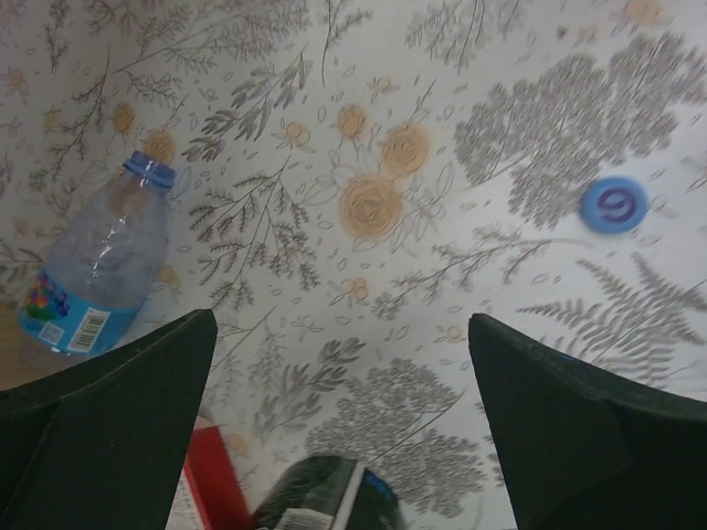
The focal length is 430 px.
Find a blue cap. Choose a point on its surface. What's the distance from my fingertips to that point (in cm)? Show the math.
Where the fingertips would meet: pixel (340, 321), depth ≈ 14.9 cm
Blue cap: pixel (614, 203), depth ≈ 22.9 cm
Forward = object depth - fingertip depth = 22.9 - 14.9 = 8.0 cm
Right of the fingertips ≈ 14.6 cm
Down from the fingertips ≈ -5.3 cm
Distance = √(forward² + right² + down²) = √(8.0² + 14.6² + (-5.3)²) = 17.5 cm
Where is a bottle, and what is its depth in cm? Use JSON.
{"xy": [90, 292], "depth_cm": 27.9}
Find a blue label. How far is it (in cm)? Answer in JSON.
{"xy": [60, 319], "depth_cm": 27.3}
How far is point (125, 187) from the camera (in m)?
0.297
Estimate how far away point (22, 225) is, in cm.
34.6
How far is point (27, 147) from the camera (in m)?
0.340
